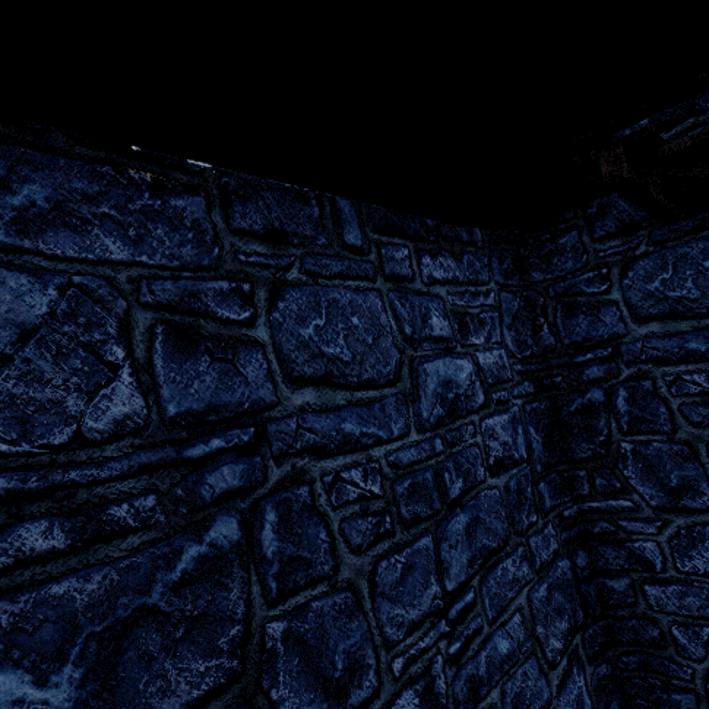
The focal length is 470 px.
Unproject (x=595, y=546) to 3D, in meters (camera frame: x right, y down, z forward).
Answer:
(2.76, 2.19, 5.21)

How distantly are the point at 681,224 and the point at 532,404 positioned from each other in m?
2.34

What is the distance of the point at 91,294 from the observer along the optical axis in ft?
7.42

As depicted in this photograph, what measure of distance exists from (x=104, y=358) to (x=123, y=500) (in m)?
0.66

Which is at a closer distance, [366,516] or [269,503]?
[269,503]

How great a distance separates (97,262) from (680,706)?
22.2ft

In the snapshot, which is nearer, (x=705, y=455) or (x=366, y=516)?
(x=366, y=516)

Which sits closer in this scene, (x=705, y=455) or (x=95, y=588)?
(x=95, y=588)

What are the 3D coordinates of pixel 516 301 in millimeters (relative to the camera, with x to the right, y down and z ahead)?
(1922, -621, 5432)

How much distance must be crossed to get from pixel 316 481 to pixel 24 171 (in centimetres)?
218

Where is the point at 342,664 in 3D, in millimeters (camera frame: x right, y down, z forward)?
(-64, 1842, 2785)

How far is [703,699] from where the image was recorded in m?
4.65

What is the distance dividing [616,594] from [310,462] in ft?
14.4

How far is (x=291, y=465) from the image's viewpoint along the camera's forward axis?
2.83 metres

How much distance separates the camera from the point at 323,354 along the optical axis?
10.5ft

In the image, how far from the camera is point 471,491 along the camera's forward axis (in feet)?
13.3

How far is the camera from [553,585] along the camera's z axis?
4729 millimetres

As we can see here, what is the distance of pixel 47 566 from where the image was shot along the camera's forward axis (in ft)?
6.33

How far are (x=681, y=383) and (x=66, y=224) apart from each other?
5.29m

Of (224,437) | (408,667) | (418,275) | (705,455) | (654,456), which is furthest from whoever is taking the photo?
(654,456)

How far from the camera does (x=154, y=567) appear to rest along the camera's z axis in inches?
86.5

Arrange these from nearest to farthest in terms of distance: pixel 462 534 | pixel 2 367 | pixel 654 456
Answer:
pixel 2 367
pixel 462 534
pixel 654 456

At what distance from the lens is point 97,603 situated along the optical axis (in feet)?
6.62
